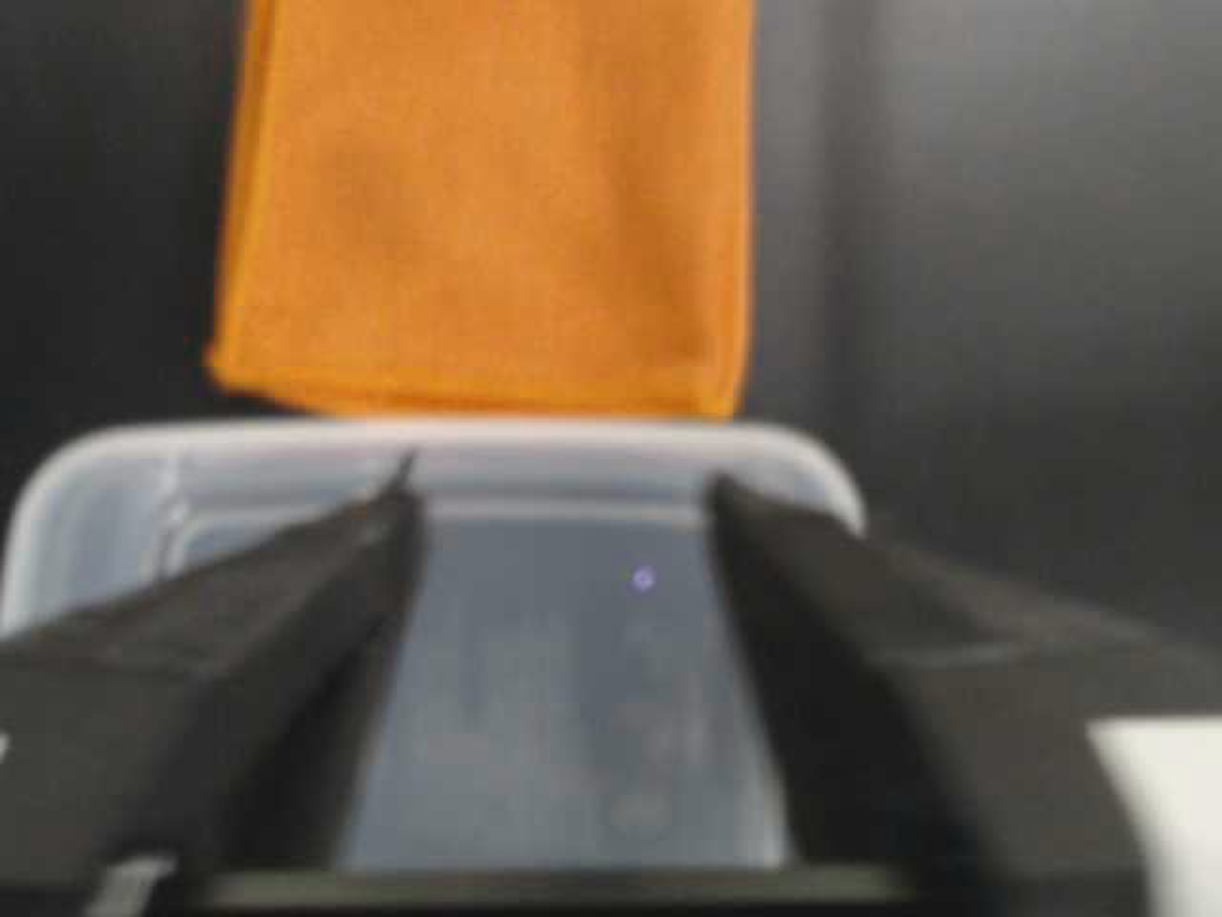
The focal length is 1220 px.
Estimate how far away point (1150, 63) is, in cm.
38.3
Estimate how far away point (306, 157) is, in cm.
36.6
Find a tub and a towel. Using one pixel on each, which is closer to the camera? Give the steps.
Tub: at (442, 459), depth ≈ 32.1 cm
Towel: at (489, 203), depth ≈ 36.3 cm
Comparison: 32.1 < 36.3
Closer to the camera: tub
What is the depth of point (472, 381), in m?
0.355
